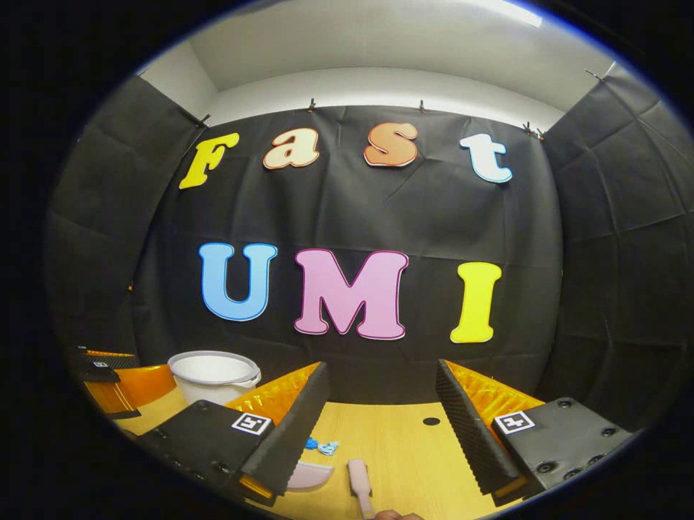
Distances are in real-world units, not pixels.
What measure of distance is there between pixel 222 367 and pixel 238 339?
0.715 feet

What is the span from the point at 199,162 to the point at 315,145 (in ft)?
1.90

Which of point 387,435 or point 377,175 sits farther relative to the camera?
point 377,175

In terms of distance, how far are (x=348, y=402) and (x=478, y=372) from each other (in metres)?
0.47

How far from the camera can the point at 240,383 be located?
1.144 ft

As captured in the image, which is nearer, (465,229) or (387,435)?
(387,435)

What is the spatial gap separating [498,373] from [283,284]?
0.84 metres

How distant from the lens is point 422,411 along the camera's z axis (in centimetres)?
57.8

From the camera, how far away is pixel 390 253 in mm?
700

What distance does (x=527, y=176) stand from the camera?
0.74 metres

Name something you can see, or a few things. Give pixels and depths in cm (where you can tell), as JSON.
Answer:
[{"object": "broom", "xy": [359, 484]}, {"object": "trash", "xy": [324, 448]}, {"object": "dustpan", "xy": [311, 477]}, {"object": "bin", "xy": [213, 375], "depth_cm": 45.8}]

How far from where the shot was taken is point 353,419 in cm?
55.7

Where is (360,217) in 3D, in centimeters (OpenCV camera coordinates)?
(4.1, -15.3, 72.7)

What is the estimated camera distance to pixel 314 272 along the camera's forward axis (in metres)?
0.71

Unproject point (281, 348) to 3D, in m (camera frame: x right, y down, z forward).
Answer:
(-0.223, 0.323, 0.687)

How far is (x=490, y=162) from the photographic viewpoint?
2.474 ft

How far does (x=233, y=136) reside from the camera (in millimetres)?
852
